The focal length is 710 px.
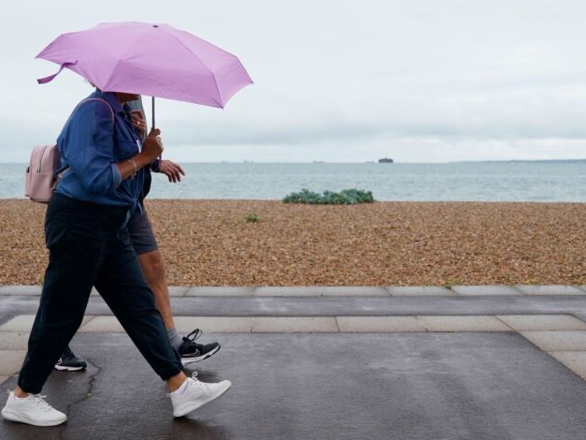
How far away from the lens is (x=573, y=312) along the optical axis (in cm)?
634

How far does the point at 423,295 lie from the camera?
23.3 feet

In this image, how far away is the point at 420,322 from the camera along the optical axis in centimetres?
588

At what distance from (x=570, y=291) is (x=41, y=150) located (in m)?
5.63

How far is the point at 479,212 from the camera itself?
18121mm

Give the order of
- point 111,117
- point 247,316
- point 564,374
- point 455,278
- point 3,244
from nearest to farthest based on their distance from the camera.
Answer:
point 111,117 → point 564,374 → point 247,316 → point 455,278 → point 3,244

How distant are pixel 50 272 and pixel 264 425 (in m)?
1.34

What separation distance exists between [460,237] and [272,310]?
6.62 metres

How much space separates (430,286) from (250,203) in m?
14.6

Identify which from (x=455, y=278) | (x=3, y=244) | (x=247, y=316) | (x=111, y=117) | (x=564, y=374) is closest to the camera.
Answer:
(x=111, y=117)

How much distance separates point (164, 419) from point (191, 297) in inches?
130

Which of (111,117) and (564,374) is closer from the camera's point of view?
(111,117)

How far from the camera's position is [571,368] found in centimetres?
464

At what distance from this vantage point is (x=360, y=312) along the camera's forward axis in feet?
20.8

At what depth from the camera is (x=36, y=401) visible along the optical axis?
3661 mm

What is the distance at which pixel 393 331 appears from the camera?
18.3 feet

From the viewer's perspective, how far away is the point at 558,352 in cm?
500

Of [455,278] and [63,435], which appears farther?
[455,278]

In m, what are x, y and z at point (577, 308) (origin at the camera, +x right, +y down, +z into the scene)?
(2.61, 0.81, 6.49)

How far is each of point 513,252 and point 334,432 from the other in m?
7.58

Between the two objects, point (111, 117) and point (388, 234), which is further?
point (388, 234)

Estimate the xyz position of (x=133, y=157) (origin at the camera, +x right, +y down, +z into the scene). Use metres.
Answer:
(-0.80, -0.31, 3.54)

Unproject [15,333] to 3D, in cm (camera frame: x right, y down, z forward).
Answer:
(-217, 89, 554)
